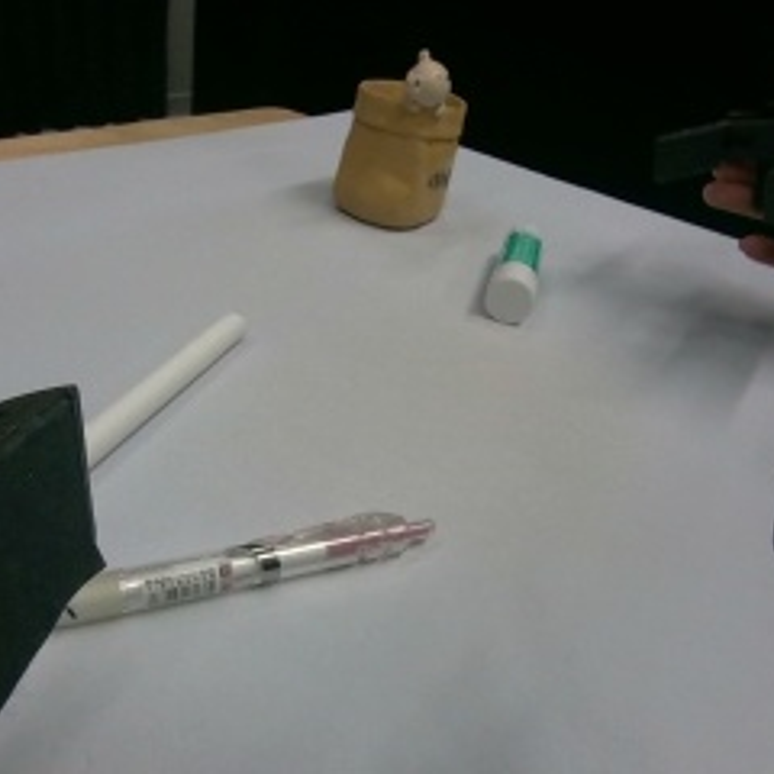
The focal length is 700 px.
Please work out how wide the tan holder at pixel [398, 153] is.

68 millimetres or so.

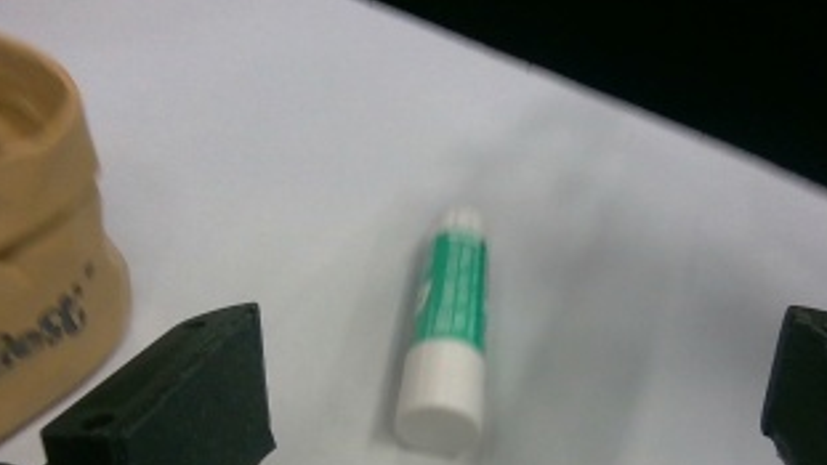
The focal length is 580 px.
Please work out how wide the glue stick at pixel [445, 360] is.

21 millimetres or so.

